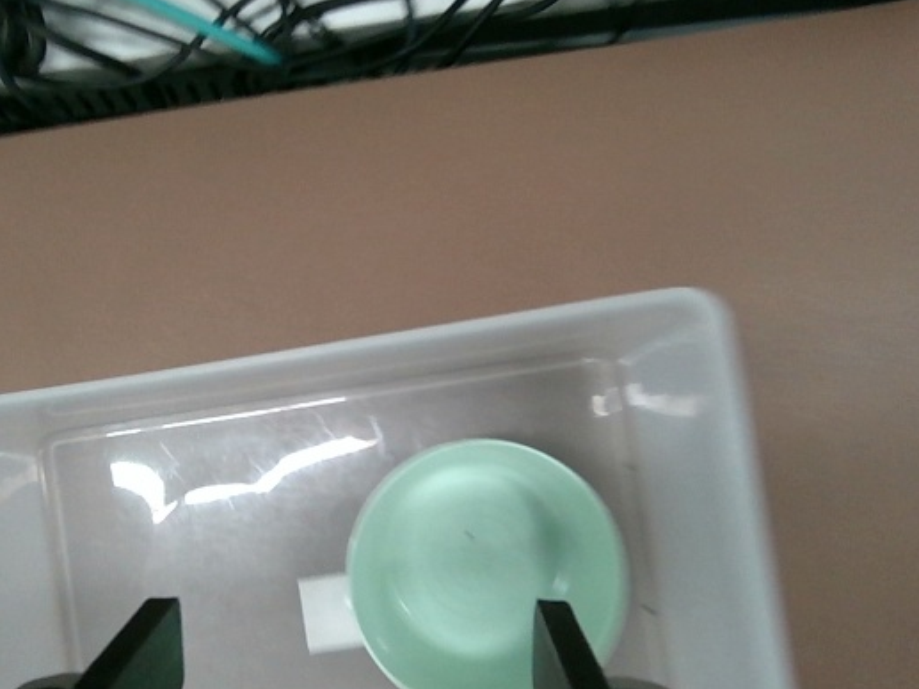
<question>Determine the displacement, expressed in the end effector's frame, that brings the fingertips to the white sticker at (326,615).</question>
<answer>2.7 cm left, 6.7 cm down, 17.5 cm forward</answer>
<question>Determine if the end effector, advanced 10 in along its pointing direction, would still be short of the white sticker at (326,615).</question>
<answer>No</answer>
